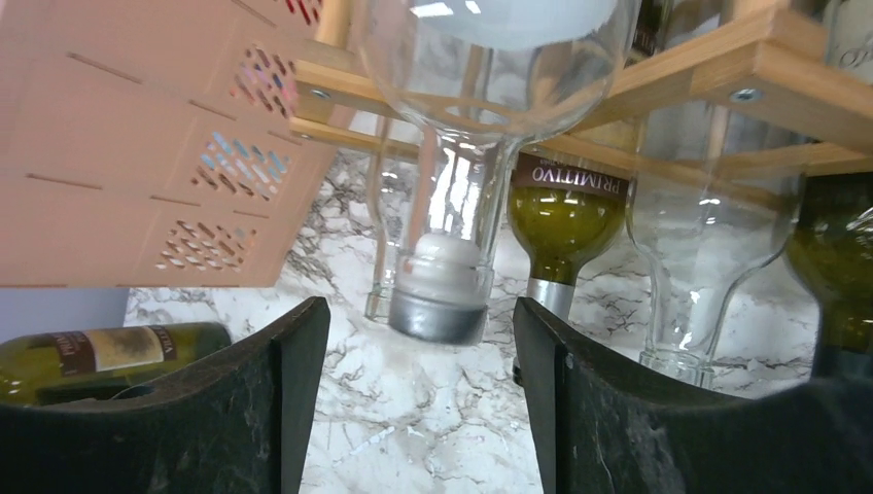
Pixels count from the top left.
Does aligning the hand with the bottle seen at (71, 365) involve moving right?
no
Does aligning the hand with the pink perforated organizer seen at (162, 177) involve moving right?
no
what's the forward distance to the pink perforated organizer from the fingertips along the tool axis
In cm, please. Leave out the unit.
18.2
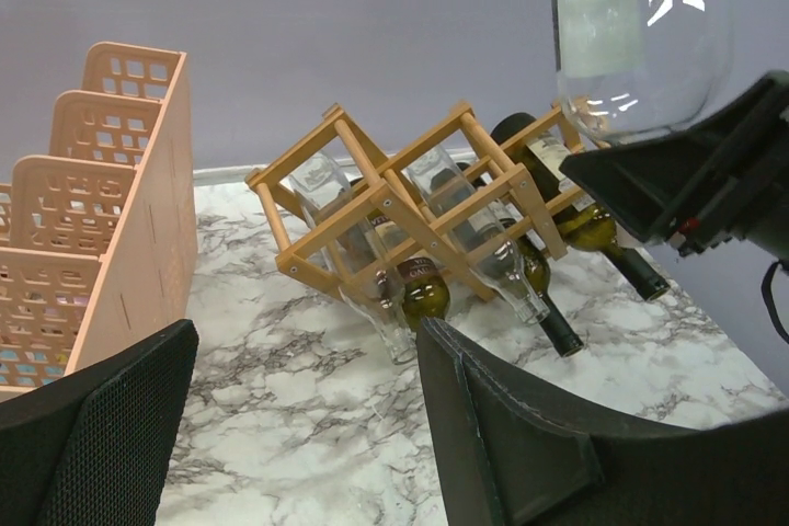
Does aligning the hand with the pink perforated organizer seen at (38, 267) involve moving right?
no
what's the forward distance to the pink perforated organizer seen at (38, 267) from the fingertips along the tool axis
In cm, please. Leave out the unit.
9.5
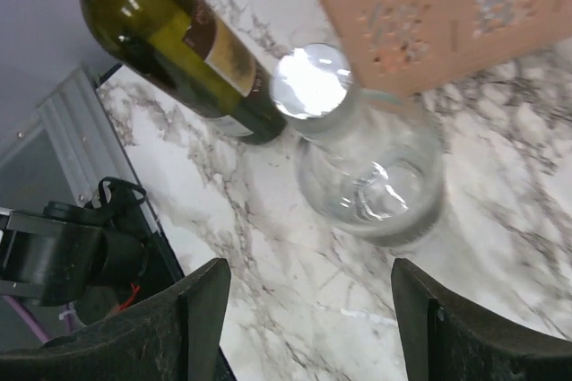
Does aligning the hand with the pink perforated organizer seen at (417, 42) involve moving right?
yes
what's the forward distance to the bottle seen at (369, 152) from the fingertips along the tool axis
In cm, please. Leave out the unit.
7.2
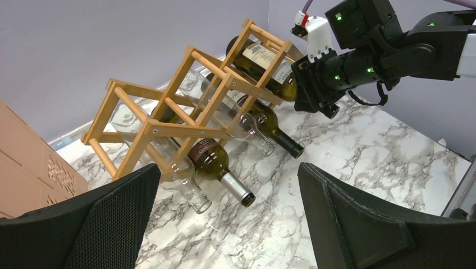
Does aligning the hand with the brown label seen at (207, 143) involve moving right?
no
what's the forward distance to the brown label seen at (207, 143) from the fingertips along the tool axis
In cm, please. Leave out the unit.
21.2
